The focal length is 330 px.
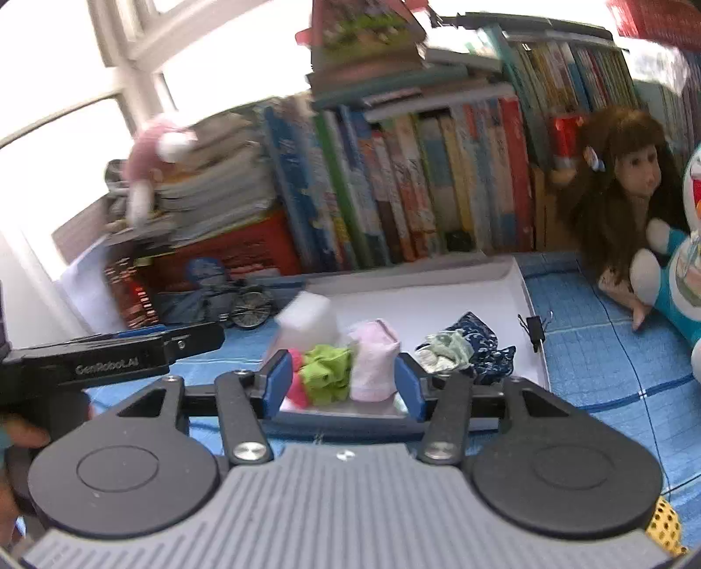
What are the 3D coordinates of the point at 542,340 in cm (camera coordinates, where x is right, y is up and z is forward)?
(19.0, -5.9, 27.3)

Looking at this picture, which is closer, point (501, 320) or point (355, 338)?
point (355, 338)

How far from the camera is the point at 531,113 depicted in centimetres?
35.0

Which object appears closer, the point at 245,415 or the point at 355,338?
the point at 245,415

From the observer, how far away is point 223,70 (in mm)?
582

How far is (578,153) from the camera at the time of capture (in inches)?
12.49

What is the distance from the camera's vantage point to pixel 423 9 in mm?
355

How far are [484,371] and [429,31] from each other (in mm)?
466

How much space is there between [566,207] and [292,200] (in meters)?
0.386

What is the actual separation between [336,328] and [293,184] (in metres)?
0.216

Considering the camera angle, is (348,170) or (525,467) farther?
(348,170)

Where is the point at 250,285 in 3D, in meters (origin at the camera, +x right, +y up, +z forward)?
(-0.163, -0.009, 0.537)

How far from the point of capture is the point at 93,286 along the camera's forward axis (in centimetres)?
51.0

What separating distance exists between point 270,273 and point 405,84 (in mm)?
358

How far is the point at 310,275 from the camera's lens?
0.509 meters

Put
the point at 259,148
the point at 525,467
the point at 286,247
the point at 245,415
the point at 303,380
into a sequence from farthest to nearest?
1. the point at 286,247
2. the point at 259,148
3. the point at 303,380
4. the point at 245,415
5. the point at 525,467

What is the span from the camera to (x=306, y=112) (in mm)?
400

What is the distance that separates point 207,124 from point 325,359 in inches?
15.36

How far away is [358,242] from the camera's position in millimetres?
519

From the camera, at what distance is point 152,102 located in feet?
2.039

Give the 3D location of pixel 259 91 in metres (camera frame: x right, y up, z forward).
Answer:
(-0.186, 0.400, 0.594)

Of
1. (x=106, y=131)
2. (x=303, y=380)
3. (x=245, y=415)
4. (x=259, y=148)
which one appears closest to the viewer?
(x=245, y=415)

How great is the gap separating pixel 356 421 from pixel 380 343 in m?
0.076
